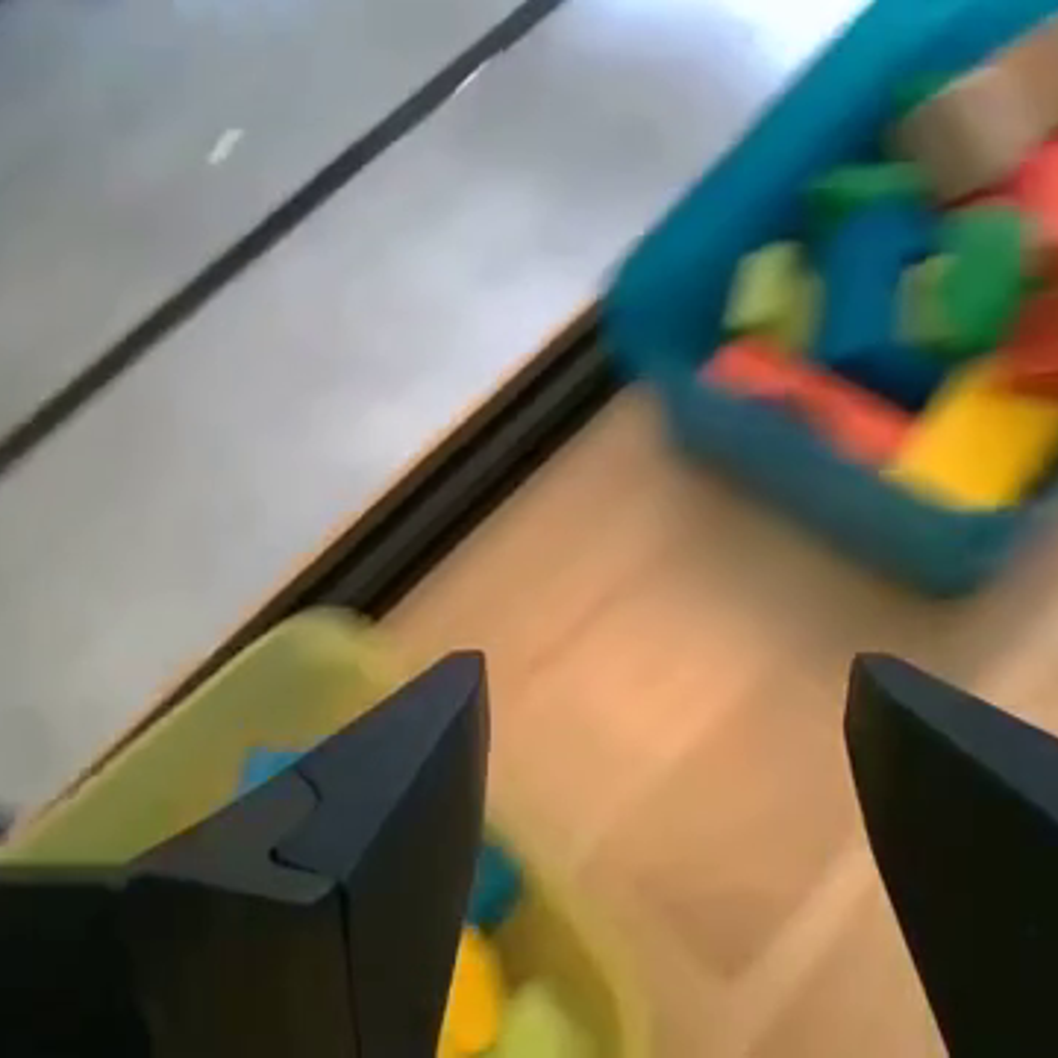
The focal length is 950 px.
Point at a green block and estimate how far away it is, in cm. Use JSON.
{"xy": [983, 289], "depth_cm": 24.6}
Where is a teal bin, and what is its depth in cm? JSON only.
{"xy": [933, 545], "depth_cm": 23.6}
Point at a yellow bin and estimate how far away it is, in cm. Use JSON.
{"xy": [304, 680], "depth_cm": 23.3}
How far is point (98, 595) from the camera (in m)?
1.38
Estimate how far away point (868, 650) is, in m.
0.27
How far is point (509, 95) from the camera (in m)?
1.76
